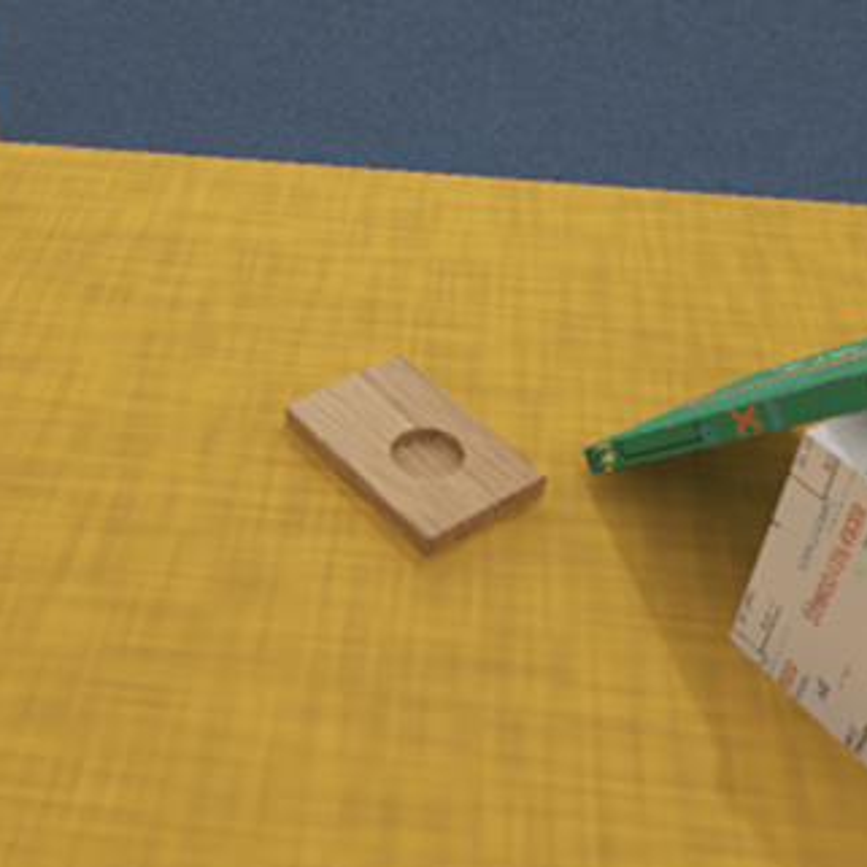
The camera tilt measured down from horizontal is 41°.
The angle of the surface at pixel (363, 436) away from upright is 90°.
